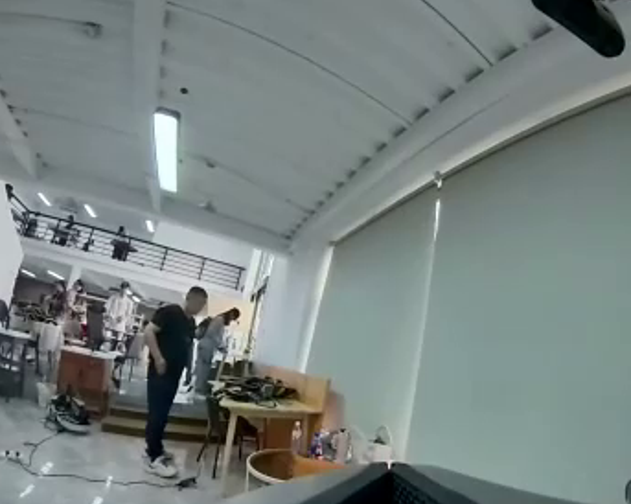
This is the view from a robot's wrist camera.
distance the spot at <181, 460> to the spot at <550, 379> (m) ... 2.88
the spot at <368, 407> depth (from camera) (m) ... 1.77
which farther the spot at <562, 223> or the spot at <442, 363> ... spot at <442, 363>
camera range to the spot at <622, 254> (m) ... 0.66
distance from the spot at <368, 407> to the spot at <622, 254> (m) ... 1.80
